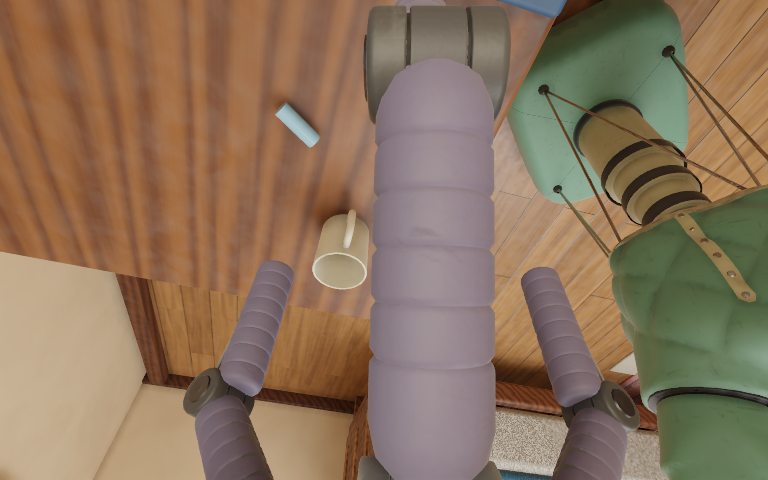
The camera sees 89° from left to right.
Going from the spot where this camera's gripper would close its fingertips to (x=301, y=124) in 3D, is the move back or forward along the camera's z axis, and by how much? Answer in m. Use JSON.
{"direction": "forward", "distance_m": 0.389}

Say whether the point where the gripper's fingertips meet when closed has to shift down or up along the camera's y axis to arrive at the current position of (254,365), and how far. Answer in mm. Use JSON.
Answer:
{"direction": "down", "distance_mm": 47}

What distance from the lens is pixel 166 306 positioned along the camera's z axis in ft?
6.848

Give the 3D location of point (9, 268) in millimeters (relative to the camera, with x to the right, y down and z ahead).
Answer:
(-1192, 91, 1238)

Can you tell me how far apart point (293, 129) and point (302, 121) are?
1.6 centimetres

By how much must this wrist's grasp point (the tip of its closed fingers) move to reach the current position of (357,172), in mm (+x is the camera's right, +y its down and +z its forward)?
(-49, -93, 459)

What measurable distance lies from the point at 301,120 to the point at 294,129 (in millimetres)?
15

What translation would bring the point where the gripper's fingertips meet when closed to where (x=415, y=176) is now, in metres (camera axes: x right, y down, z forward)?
(-0.005, 0.002, -0.091)

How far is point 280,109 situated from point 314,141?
5.9cm

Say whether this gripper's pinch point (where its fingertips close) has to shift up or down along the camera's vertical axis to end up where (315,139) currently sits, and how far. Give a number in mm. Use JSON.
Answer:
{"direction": "up", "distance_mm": 129}

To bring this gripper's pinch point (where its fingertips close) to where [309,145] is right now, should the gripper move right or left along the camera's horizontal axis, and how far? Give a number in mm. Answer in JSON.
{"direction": "left", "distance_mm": 111}

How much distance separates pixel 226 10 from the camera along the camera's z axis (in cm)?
44.6

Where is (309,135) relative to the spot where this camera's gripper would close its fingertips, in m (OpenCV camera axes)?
(-0.110, -0.133, 0.397)

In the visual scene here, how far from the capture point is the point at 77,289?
63.82 inches

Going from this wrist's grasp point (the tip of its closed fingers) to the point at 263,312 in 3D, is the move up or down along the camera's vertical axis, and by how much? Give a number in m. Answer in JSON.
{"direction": "down", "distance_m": 0.033}

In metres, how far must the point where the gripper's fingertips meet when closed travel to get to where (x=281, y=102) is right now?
0.449

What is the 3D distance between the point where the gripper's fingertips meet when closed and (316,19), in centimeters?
41.1

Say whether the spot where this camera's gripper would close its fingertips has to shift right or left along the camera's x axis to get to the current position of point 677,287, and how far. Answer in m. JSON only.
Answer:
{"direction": "right", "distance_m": 0.412}

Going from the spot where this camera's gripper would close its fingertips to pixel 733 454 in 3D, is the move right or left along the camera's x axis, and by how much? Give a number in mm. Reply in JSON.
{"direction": "right", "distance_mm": 416}

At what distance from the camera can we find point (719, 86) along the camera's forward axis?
47.36 inches
